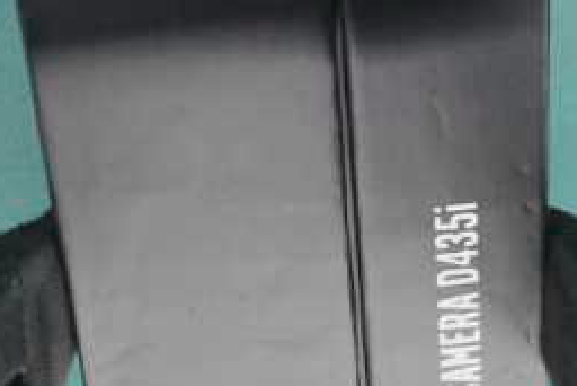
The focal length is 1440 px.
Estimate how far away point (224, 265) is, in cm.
14.9
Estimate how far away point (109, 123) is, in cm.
14.2
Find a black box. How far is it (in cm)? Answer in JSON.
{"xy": [269, 337], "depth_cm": 15.2}
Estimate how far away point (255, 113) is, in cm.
14.2
